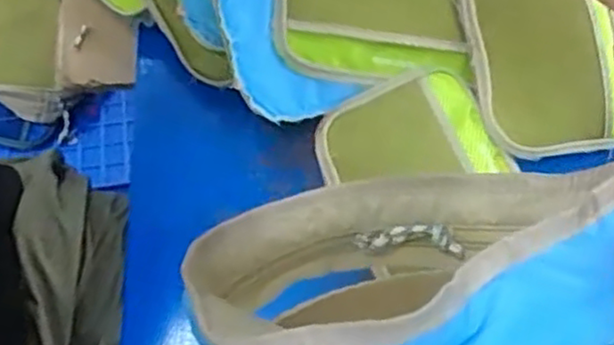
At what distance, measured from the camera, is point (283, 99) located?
1.775 feet

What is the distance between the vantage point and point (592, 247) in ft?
0.807

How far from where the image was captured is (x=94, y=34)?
0.636 metres

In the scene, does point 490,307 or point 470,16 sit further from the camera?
point 470,16

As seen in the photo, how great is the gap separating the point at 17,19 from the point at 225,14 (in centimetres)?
49.8

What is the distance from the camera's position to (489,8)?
558mm

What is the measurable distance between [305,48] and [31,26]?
513 mm

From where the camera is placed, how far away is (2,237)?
0.542m

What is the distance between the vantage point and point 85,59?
63.1 centimetres

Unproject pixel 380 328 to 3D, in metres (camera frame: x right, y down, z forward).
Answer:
(0.024, 0.051, 0.223)

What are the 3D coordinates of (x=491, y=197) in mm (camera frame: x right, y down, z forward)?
(100, 14, 363)

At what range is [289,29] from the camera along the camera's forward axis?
53.9 centimetres

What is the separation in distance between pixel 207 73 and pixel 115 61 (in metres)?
0.112

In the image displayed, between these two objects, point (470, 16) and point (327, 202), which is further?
point (470, 16)

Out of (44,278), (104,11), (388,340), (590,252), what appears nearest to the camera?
(388,340)

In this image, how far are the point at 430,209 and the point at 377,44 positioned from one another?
21.2 centimetres

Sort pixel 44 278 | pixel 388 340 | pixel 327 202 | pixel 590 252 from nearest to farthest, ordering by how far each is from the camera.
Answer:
pixel 388 340 → pixel 590 252 → pixel 327 202 → pixel 44 278

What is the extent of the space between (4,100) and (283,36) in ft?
1.665

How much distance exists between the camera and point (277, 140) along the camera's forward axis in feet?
1.821

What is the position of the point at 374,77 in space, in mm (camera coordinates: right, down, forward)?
(56, -78, 557)

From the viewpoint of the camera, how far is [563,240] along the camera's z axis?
24.6 centimetres

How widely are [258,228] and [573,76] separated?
0.320 metres

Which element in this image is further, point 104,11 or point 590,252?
point 104,11
